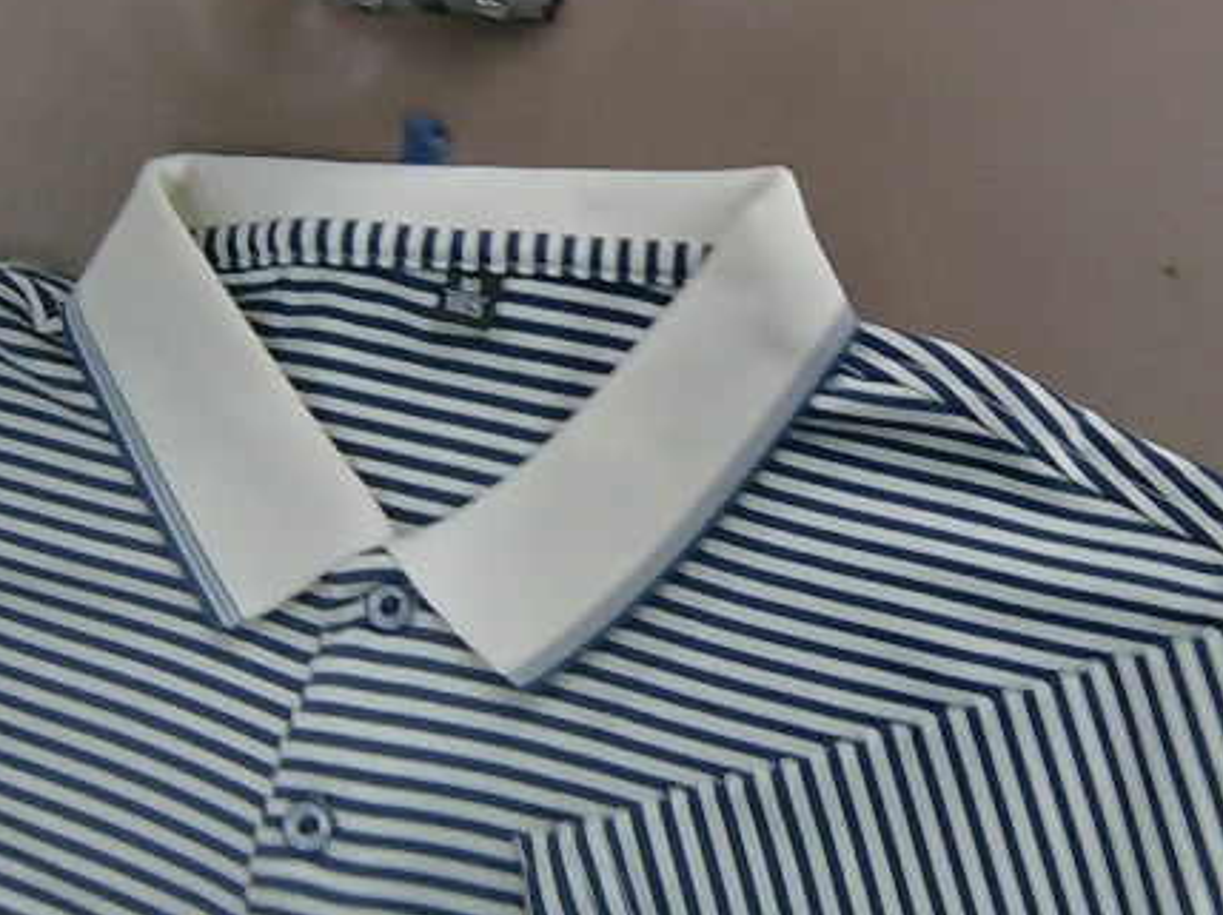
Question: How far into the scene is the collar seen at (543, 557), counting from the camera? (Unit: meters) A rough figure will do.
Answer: 0.30m

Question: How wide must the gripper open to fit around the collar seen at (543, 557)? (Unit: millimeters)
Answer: 110mm

